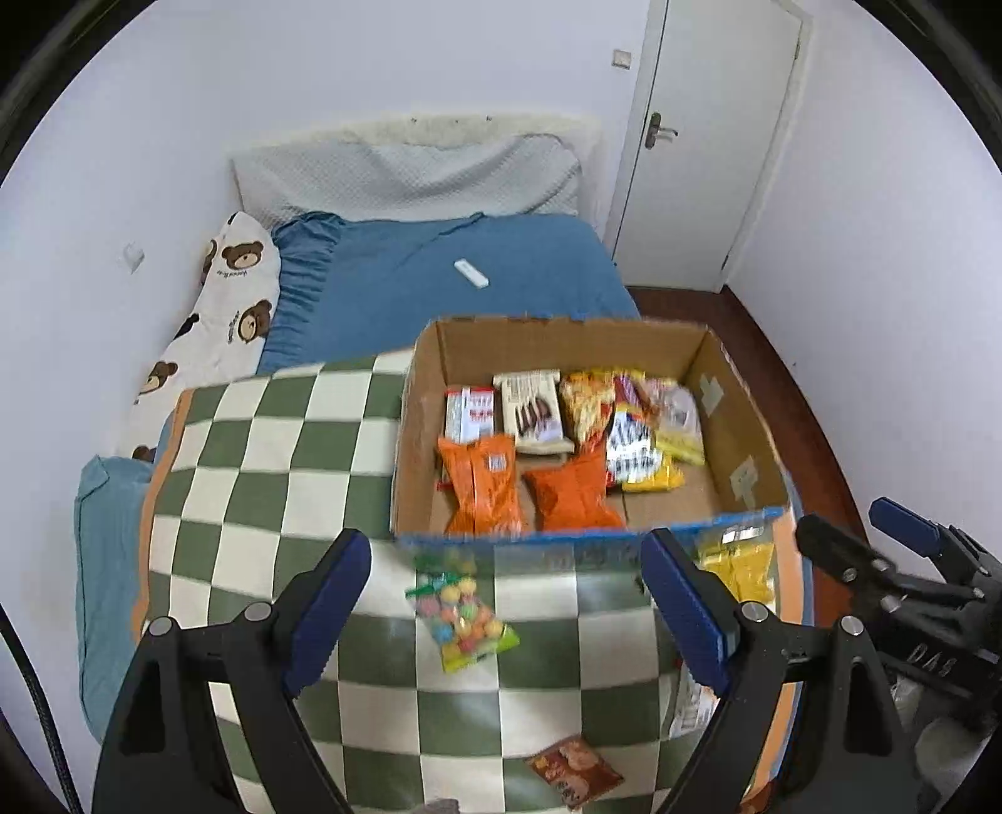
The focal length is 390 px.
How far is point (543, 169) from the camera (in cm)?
127.5
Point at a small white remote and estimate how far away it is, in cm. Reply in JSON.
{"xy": [471, 274], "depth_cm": 116.9}
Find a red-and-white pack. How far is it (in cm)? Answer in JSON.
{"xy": [467, 414], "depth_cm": 43.3}
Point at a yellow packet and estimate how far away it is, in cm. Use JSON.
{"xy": [743, 564], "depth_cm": 30.0}
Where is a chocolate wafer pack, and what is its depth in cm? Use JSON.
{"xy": [533, 411], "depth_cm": 41.1}
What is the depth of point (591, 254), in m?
1.273
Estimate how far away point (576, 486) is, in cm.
34.3
